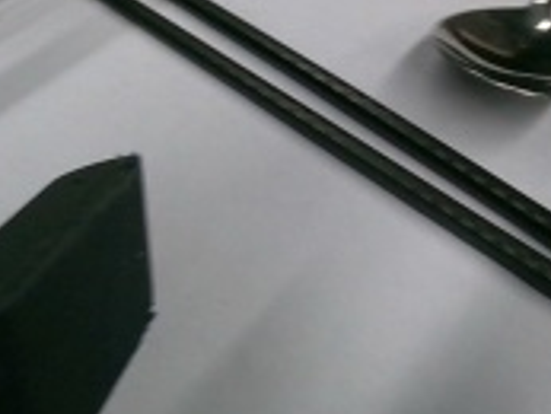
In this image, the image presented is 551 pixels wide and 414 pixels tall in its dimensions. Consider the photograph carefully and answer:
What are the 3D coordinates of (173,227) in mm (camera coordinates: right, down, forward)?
(-20, 4, 143)

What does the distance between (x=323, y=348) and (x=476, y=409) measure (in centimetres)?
3.0

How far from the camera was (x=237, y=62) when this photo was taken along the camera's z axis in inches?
6.44

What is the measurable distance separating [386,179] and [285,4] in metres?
0.06

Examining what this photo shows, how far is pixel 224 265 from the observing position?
5.47 inches

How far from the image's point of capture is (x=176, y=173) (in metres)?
0.15

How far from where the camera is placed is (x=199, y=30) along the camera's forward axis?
0.17m

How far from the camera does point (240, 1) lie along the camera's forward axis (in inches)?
6.82

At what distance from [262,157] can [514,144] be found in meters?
0.06

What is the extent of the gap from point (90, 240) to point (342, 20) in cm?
10.8

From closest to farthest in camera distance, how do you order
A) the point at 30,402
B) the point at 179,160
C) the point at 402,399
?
the point at 30,402 < the point at 402,399 < the point at 179,160

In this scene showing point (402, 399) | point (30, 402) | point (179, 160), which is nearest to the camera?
point (30, 402)

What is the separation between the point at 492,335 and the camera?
13.2 centimetres

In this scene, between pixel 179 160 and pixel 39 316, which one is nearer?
pixel 39 316

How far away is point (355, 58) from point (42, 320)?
4.38 inches

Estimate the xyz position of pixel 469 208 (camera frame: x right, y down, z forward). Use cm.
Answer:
(4.1, 0.0, 14.3)

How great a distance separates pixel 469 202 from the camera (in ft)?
0.48

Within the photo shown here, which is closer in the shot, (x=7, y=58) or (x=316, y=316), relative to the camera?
(x=316, y=316)

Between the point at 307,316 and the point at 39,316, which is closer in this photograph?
the point at 39,316

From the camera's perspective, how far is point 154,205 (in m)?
0.14

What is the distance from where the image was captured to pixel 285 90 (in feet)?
0.52

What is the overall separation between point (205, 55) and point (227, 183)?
34 mm

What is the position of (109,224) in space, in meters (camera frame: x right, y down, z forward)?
(-0.020, 0.002, 0.088)
